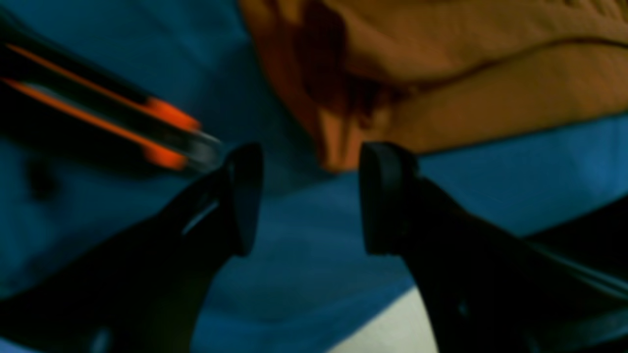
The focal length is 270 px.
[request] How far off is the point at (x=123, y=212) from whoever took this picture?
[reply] Depth: 14.2 cm.
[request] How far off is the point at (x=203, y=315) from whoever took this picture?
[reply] Depth: 16.2 cm.
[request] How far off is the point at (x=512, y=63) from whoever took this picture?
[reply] Depth: 19.0 cm.
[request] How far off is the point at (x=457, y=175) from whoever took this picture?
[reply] Depth: 19.3 cm.
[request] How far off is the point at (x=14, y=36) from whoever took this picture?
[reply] Depth: 10.1 cm.
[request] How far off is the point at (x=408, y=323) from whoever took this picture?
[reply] Depth: 20.2 cm.
